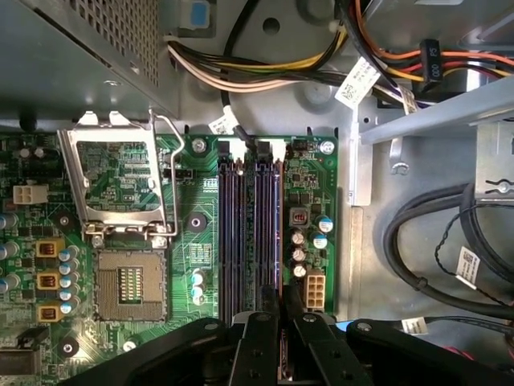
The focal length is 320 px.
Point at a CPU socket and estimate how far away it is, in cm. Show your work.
Location: (128, 285)
Edge pixels: (95, 285), (165, 285)
Apparent size = 165 − 95 = 70 px
True size ≈ 4.0 cm
Distance from the camera = focal length × true size ÷ apparent size = 320 × 4.0 ÷ 70 = 18.3 cm
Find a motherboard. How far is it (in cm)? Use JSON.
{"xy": [309, 185], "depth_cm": 18.1}
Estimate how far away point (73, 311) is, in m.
0.182
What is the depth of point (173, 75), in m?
0.171
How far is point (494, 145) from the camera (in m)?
0.139
